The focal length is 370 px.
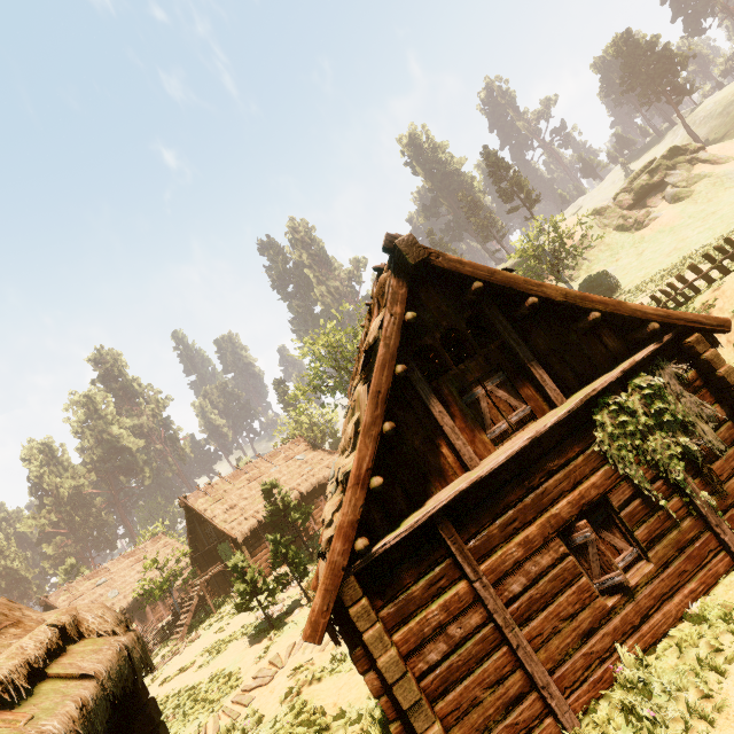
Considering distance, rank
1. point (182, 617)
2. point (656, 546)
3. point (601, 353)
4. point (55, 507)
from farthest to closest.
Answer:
point (55, 507)
point (182, 617)
point (601, 353)
point (656, 546)

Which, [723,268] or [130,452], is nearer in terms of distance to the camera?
[723,268]

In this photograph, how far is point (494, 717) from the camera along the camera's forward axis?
17.5 ft

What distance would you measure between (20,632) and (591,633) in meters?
8.19

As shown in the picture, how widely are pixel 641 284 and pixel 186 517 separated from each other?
137 ft

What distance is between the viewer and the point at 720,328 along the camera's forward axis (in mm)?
7023

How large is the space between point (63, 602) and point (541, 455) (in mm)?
45062

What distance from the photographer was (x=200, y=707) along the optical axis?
13.1m

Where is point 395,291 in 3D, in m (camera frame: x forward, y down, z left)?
(6.63, -1.36, -0.51)

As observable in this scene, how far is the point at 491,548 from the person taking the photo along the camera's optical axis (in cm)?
590

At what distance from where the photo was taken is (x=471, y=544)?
19.3 feet

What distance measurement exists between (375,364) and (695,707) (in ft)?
20.3

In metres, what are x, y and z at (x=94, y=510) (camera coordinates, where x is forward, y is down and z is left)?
(66.81, 26.20, 49.59)

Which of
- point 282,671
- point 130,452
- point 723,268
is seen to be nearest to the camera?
point 282,671

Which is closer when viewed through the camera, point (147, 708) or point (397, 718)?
point (397, 718)

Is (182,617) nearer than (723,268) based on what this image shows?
No

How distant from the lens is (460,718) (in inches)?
209

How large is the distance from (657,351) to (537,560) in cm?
457

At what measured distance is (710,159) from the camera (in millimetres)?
39781

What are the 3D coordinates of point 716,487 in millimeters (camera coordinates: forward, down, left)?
(6434, 2121, -6122)

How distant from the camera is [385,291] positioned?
712cm

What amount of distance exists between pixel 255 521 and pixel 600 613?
2457cm

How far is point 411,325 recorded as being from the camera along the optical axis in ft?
21.5
